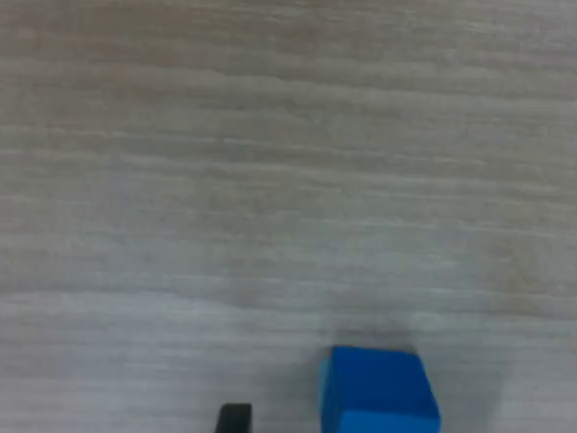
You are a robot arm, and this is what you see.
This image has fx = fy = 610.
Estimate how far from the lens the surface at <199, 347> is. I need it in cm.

Roughly 17.0 cm.

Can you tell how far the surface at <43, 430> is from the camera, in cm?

Roughly 18.1 cm.

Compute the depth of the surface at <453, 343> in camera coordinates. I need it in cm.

Roughly 17.1 cm.

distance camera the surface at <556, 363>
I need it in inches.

Roughly 6.8 in.

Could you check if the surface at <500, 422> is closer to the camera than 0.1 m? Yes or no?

No.

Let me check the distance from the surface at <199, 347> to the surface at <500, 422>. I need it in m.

Roughly 0.092 m.

